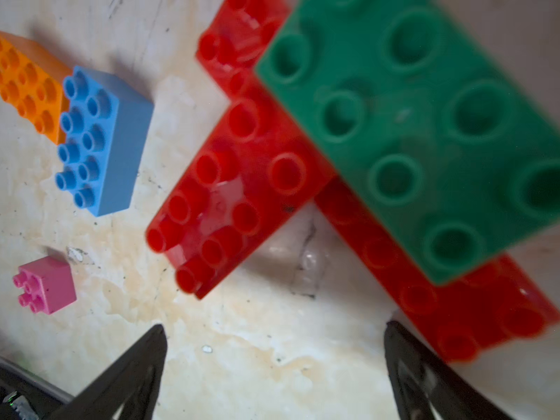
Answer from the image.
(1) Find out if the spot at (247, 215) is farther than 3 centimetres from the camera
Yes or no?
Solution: Yes
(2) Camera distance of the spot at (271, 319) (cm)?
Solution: Approx. 12.3 centimetres
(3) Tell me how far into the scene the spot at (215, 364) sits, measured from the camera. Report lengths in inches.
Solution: Approx. 5.7 inches
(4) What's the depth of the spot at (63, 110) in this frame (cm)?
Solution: Approx. 11.8 centimetres
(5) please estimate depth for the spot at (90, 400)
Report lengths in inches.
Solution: Approx. 2.4 inches
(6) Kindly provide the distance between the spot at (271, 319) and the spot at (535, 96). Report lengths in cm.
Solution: Approx. 12.6 centimetres
